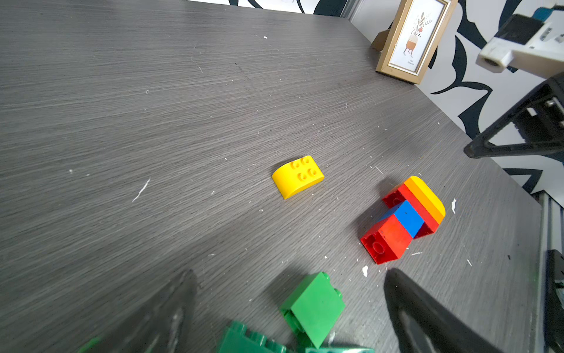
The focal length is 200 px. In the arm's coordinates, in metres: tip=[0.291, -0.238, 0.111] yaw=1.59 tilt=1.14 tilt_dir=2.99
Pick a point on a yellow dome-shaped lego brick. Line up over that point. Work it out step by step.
Yellow dome-shaped lego brick: at (298, 174)
Going straight down, the gripper lands at: (249, 302)
Offset right in the image ≈ 0.040 m
Offset up in the image ≈ 0.117 m
Image right, in the arm's axes = (cos(yaw), sin(yaw)) = (cos(1.59), sin(1.59)) = (-0.019, 1.000)
Image up, in the arm's axes = (-sin(yaw), cos(yaw)) = (-1.000, -0.019)
Move = offset right × image right + offset up × image up = 0.040 × (-0.019, 1.000) + 0.117 × (-1.000, -0.019) = (-0.118, 0.038) m
Target = tip + move = (0.291, -0.238) + (-0.118, 0.038) = (0.173, -0.200) m
Distance to move = √((-0.118)² + 0.038²) = 0.124 m
Lined up already (within 0.02 m)? 0.124 ≥ 0.02, so no
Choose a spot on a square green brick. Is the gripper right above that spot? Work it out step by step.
Square green brick: at (312, 309)
Going straight down, the gripper lands at: (249, 302)
Offset right in the image ≈ 0.044 m
Offset up in the image ≈ -0.006 m
Image right, in the arm's axes = (cos(yaw), sin(yaw)) = (cos(1.59), sin(1.59)) = (-0.019, 1.000)
Image up, in the arm's axes = (-sin(yaw), cos(yaw)) = (-1.000, -0.019)
Move = offset right × image right + offset up × image up = 0.044 × (-0.019, 1.000) + (-0.006) × (-1.000, -0.019) = (0.005, 0.044) m
Target = tip + move = (0.291, -0.238) + (0.005, 0.044) = (0.296, -0.194) m
Distance to move = √(0.005² + 0.044²) = 0.044 m
Lined up (within 0.02 m)? 0.044 ≥ 0.02, so no
